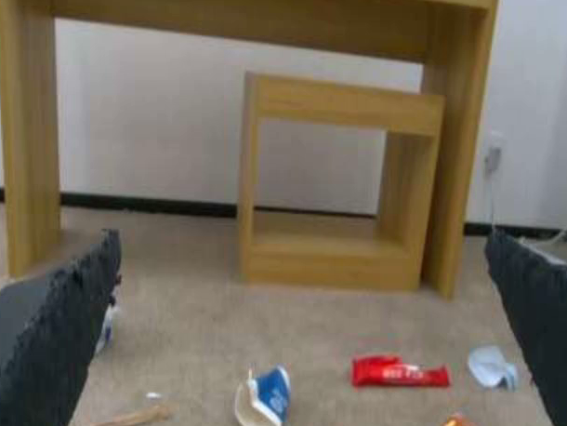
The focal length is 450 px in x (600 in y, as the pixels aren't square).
need distance the point at x=264, y=290 to the point at x=391, y=110
[a] 0.3 m
[b] 0.6 m
Answer: b
need distance the point at x=69, y=203 to the point at x=448, y=135
[a] 2.7 m
[b] 1.5 m
Answer: b
need distance the point at x=138, y=98 to the point at x=383, y=125
[a] 0.6 m
[b] 1.0 m
Answer: b
Of the point at x=69, y=203 and the point at x=391, y=110, is the latter farther from the camera?
[a] No
[b] Yes
Answer: a
Please tell me the depth of the point at x=264, y=290 as seen from the camera.
[a] 4.0 m
[b] 2.0 m
[c] 2.8 m
[d] 1.4 m
Answer: d
Quick one: depth of the point at x=138, y=98?
[a] 0.3 m
[b] 0.6 m
[c] 1.1 m
[d] 1.9 m
Answer: d
